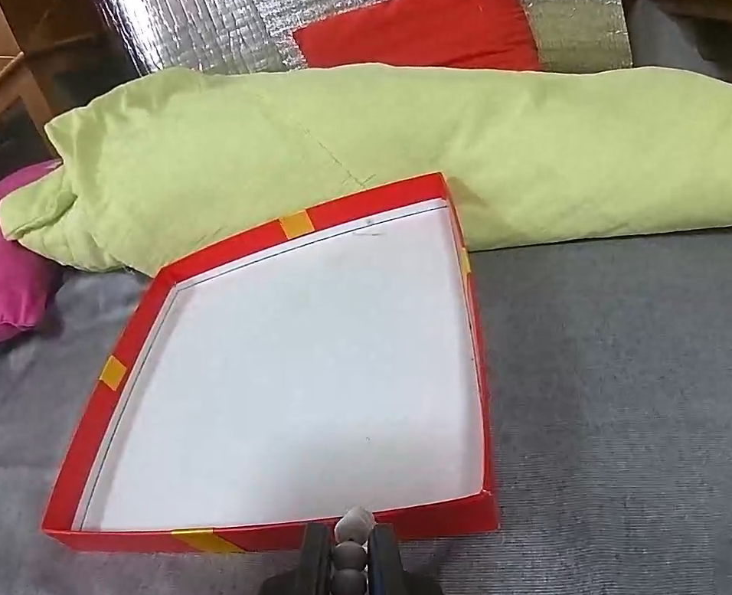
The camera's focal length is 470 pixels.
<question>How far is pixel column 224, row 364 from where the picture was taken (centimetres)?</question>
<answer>Roughly 30.5 centimetres</answer>
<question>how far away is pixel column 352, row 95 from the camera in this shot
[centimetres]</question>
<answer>Roughly 36.6 centimetres</answer>
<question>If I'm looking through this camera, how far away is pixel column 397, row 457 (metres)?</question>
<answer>Roughly 0.202 metres</answer>
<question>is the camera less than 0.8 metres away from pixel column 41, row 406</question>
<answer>Yes</answer>
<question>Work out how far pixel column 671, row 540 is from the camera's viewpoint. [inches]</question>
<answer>Roughly 5.3 inches</answer>
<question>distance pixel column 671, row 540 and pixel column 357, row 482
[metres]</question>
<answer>Roughly 0.138 metres</answer>
